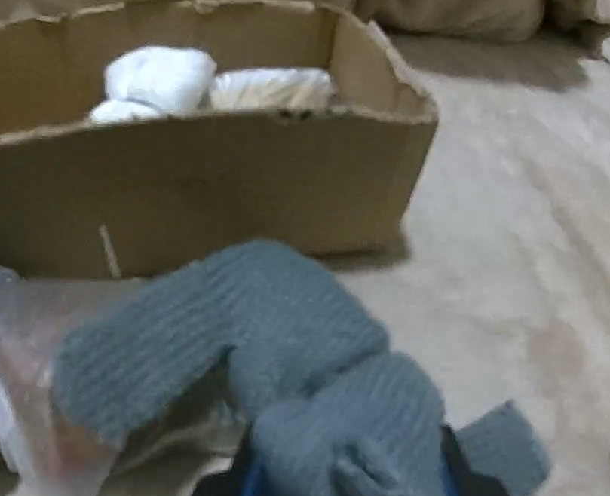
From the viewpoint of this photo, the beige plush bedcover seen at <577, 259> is 203 mm away.
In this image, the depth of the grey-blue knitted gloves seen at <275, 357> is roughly 113 mm.
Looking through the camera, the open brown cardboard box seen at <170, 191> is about 139 mm away.
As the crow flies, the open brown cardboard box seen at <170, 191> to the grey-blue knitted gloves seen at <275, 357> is 63 mm.
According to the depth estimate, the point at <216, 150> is 133 mm from the camera.
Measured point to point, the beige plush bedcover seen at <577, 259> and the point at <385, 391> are 154 mm apart.
